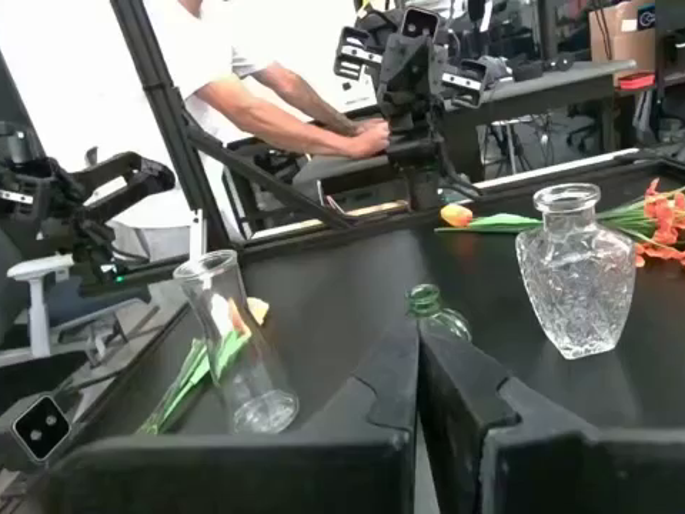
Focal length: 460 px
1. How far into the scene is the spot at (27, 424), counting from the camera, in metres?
Approximately 0.407 m.
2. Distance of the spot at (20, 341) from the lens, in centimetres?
The camera is 197.2 cm from the spot at (20, 341).
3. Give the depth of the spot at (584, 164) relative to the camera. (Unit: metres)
Close to 0.782 m.
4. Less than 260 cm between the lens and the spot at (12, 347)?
Yes
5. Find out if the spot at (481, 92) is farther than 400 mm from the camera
Yes
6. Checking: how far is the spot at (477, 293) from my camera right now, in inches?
It's about 19.6 in away.
